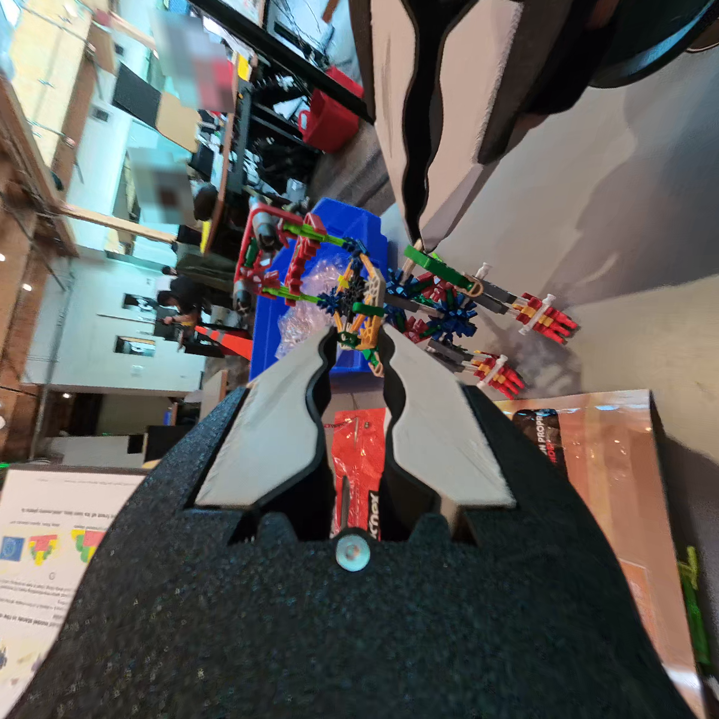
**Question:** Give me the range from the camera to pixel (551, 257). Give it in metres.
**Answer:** About 0.233 metres from the camera.

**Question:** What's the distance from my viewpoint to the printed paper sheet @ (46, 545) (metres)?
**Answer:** I'd estimate 0.321 metres.

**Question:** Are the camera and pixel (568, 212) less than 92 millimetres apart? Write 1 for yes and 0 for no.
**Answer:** 0

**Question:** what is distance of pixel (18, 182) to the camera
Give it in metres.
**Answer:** 4.844 metres.

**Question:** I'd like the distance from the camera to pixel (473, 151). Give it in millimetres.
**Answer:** About 113 millimetres from the camera.

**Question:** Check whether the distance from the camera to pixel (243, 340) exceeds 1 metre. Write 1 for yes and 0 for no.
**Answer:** 1

